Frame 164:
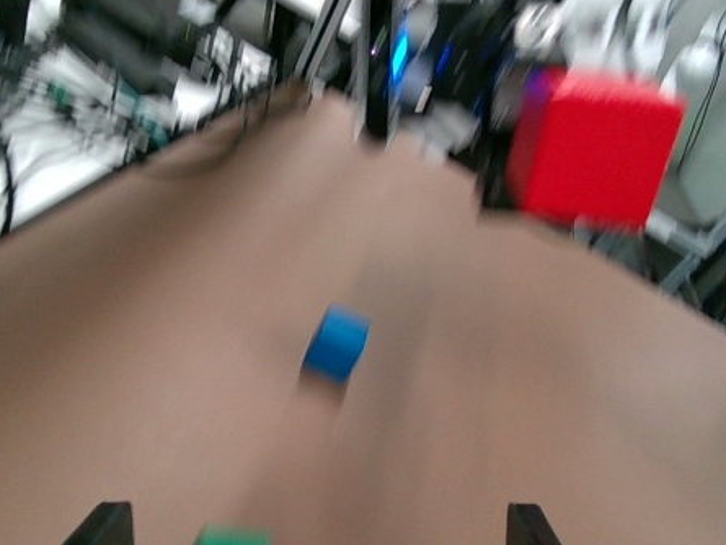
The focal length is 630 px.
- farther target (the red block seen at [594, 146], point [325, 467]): point [325, 467]
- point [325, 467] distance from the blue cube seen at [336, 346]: 0.12 meters
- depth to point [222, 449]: 0.54 meters
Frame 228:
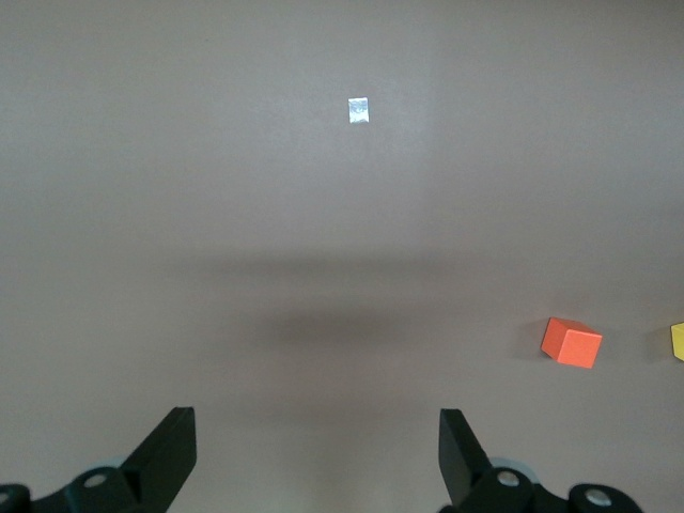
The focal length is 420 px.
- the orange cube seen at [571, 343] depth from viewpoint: 0.54 meters
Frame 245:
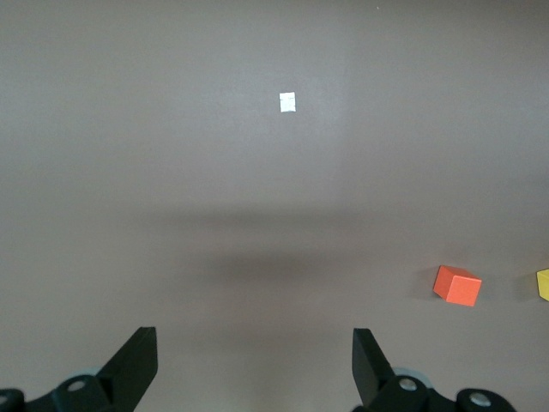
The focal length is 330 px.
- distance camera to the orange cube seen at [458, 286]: 0.55 meters
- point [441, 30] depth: 0.52 meters
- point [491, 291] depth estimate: 0.61 meters
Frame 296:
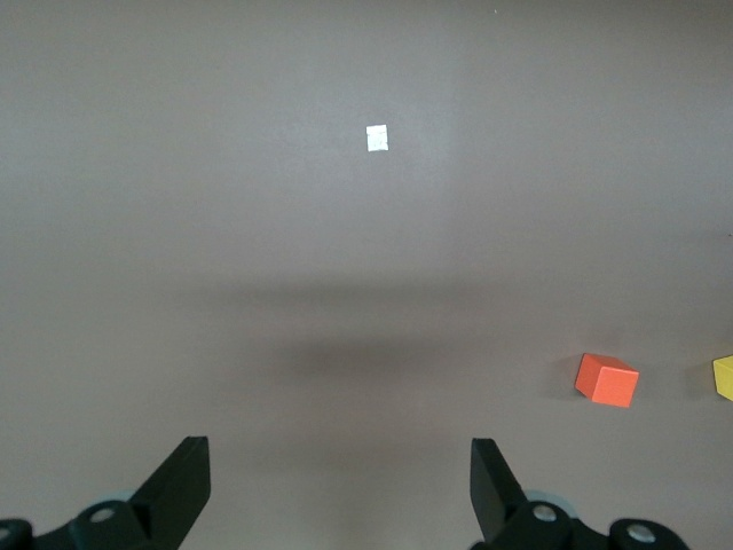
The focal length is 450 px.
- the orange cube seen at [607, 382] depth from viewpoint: 0.55 meters
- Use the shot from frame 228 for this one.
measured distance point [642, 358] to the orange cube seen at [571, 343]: 0.16 meters
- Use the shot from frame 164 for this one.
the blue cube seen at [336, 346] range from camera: 0.65 meters
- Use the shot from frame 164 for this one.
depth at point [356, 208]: 1.00 meters
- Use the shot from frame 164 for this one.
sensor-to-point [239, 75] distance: 1.19 meters
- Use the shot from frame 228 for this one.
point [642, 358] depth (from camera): 0.61 meters
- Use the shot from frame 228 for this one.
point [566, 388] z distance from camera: 0.61 meters
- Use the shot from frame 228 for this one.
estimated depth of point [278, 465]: 0.63 meters
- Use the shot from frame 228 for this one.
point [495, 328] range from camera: 0.59 meters
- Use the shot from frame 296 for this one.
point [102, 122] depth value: 0.53 meters
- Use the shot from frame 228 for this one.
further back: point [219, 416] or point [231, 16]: point [219, 416]
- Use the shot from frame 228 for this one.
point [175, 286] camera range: 0.57 meters
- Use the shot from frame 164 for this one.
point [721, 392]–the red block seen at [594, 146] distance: 1.04 meters
